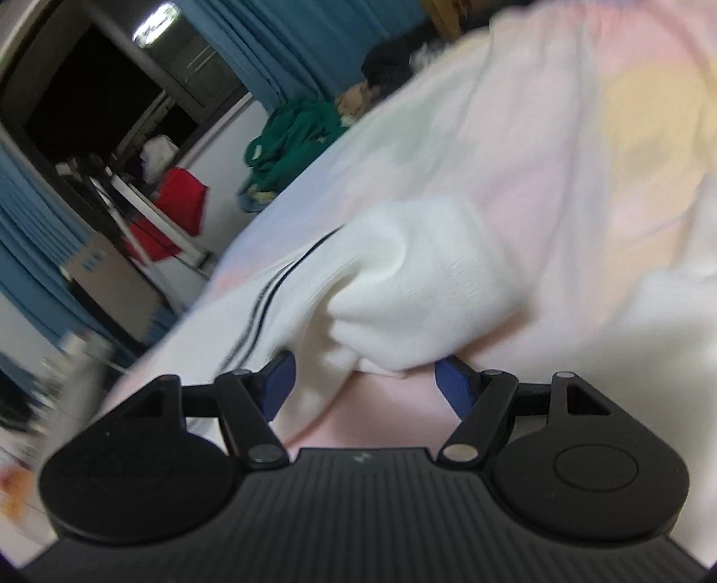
is the camera less than 64 cm away from point (212, 102)
Return a boolean.

False

Estimate the camera's range to point (592, 298).

12.9 cm

which of point (473, 97) and point (270, 247) does the camera see from farther away

Point (270, 247)

Measure the straight-line distance from point (473, 97) to point (270, 247).

30.7 cm

please estimate depth for point (391, 162)

36.1 cm

Of point (384, 83) and point (125, 110), which one is farther from the camera?

Point (125, 110)

How far apart are point (592, 298) and point (384, 83) in real space, point to point?

115.0 cm

